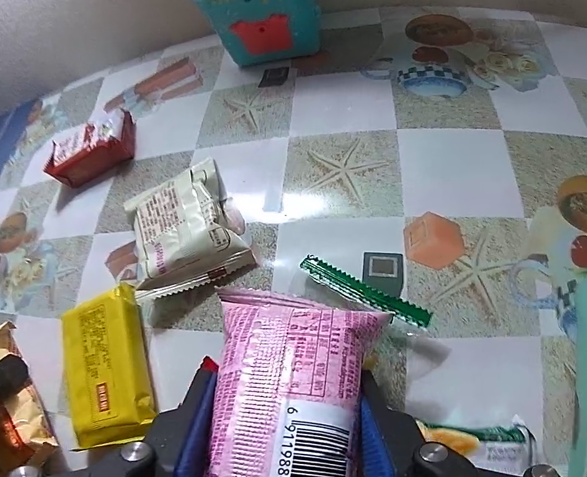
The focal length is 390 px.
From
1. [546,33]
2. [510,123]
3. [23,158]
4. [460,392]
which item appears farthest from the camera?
[23,158]

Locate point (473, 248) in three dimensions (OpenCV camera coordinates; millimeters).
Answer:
(88, 3, 173)

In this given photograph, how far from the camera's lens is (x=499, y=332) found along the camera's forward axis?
152mm

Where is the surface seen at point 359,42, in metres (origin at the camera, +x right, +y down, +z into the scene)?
(0.051, -0.152, 0.265)

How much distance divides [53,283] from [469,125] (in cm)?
28.8

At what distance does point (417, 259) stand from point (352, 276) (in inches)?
1.28

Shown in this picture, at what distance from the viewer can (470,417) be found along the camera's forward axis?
0.455 ft

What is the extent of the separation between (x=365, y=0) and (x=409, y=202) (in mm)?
202

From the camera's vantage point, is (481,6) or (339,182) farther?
(481,6)

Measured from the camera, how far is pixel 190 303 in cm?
19.5

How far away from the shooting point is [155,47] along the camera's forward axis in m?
0.33

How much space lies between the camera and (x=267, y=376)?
0.325ft

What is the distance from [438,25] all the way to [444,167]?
142mm

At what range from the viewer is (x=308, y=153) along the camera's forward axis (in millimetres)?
222

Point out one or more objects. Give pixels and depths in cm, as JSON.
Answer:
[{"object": "green-edged wrapper", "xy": [366, 290], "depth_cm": 16.4}, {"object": "pink barcode packet", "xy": [290, 437], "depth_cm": 8.6}, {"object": "cream packet", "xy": [182, 226], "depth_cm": 19.5}, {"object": "red packet", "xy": [91, 147], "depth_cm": 24.4}, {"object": "orange packet", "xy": [13, 412], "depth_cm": 14.2}, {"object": "teal box", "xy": [263, 6], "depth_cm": 22.0}]

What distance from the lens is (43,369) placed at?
7.81 inches

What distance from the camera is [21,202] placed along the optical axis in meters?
0.28

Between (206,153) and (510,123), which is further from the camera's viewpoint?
(206,153)
